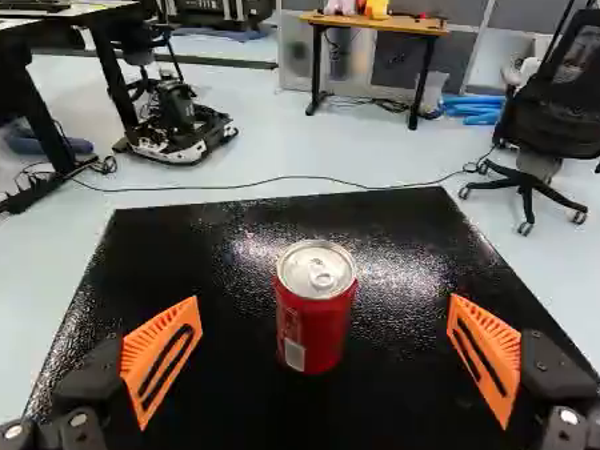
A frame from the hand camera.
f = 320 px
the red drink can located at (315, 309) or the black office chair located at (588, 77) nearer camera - The red drink can
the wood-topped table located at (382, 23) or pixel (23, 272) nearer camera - Pixel (23, 272)
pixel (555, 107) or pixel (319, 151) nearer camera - Pixel (555, 107)
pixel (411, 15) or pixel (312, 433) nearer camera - Pixel (312, 433)
